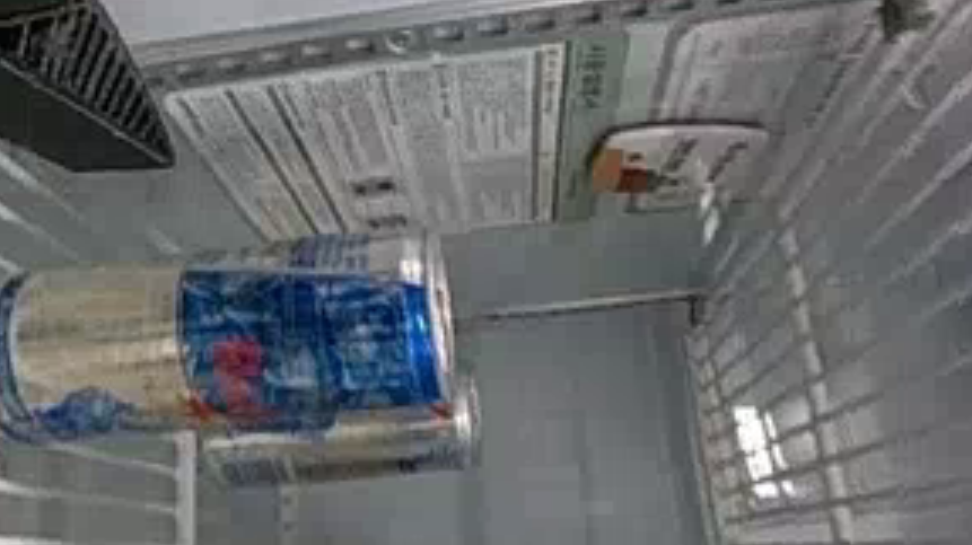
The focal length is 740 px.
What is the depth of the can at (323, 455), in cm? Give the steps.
Physical span ≈ 12.8 cm
Edge pixels: (217, 481), (477, 419)
Span in the image = √((477 - 217)² + (481 - 419)²) = 267 px
Depth = focal length · physical span / span in the image = 740 · 12.8 / 267 = 35.5 cm
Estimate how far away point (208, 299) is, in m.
0.19
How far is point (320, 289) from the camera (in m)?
0.19
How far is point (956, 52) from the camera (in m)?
0.20
